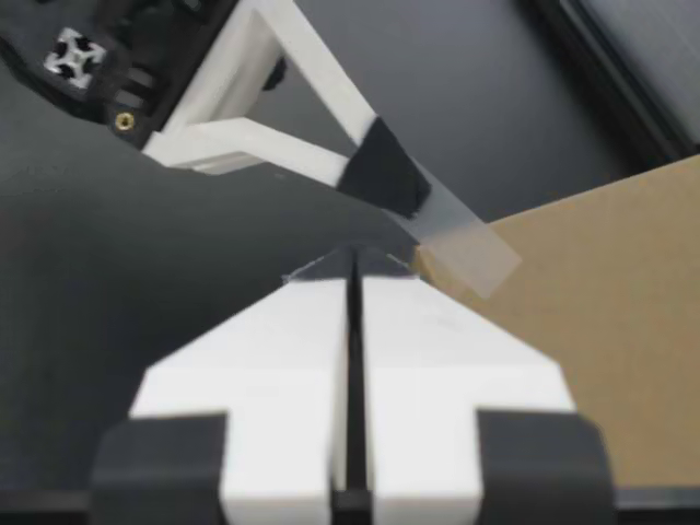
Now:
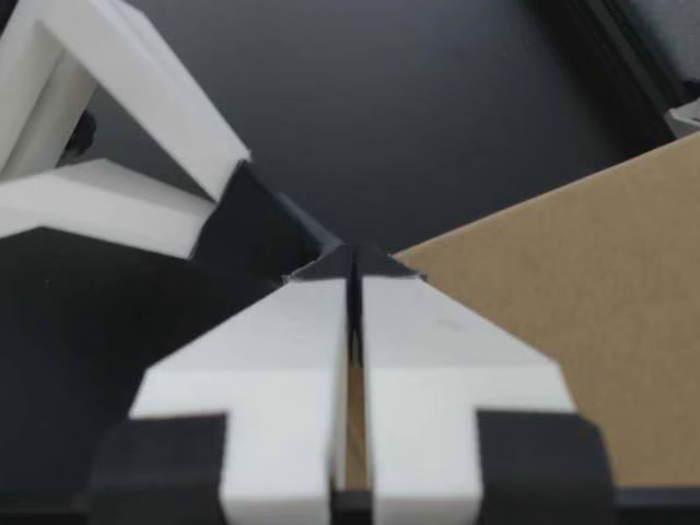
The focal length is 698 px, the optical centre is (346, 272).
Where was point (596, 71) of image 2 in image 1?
[623, 129]
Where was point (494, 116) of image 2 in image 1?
[544, 162]
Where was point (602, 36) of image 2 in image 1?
[626, 103]
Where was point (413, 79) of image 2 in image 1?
[481, 133]
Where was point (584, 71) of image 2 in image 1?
[613, 130]
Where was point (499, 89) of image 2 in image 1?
[547, 142]
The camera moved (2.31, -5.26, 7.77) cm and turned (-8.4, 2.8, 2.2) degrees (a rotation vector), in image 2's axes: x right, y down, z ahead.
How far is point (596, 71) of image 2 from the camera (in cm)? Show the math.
In image 1: (623, 129)
Lens distortion: small
Without the rotation = (623, 129) rotated by (8.4, -2.8, -2.2) degrees = (587, 12)
Disparity in y = 12 - 71 = -59 px
Pixels from centre = 12 - 272 = -260 px
Depth = (focal length * move down - pixels from centre * move ahead) / disparity = (698 * (-5.26) - (-260) * 7.77) / (-59) = (-3671.48 - (-2020.2)) / (-59) = -1651.28 / (-59) = 28.0 cm
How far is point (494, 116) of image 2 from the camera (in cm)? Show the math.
In image 1: (544, 162)
Lens distortion: small
Without the rotation = (544, 162) rotated by (8.4, -2.8, -2.2) degrees = (507, 49)
Disparity in y = 49 - 116 = -67 px
Pixels from centre = 49 - 272 = -223 px
Depth = (focal length * move down - pixels from centre * move ahead) / disparity = (698 * (-5.26) - (-223) * 7.77) / (-67) = (-3671.48 - (-1732.71)) / (-67) = -1938.77 / (-67) = 28.9 cm
